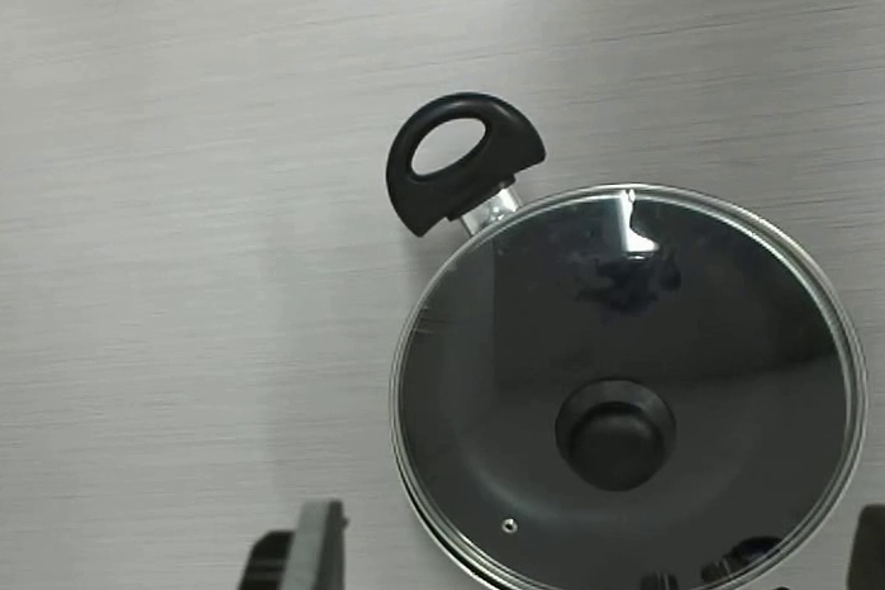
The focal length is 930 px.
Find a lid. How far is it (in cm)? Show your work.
Pixel: (628, 393)
Opposite edges: (393, 401), (861, 401)
Apparent size = 861 - 393 = 468 px
Real size: about 24.8 cm
Distance from the camera = focal length * real size / apparent size = 930 * 24.8 / 468 = 49.3 cm
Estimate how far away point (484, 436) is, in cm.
56.3
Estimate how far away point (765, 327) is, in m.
0.49
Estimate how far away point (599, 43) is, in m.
0.55
